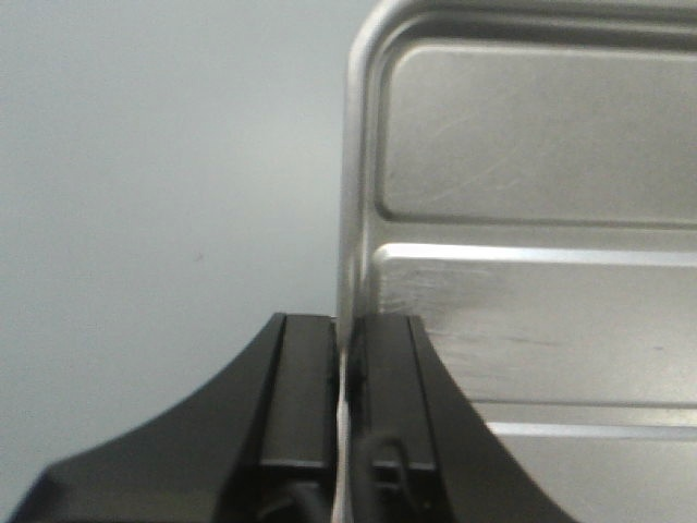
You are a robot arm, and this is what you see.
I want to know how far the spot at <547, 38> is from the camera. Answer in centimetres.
11.4 cm

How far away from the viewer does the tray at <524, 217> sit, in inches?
4.7 in

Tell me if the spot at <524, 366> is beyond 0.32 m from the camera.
no

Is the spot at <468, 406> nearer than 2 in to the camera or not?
no

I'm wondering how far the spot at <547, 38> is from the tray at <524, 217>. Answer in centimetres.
3.8 cm

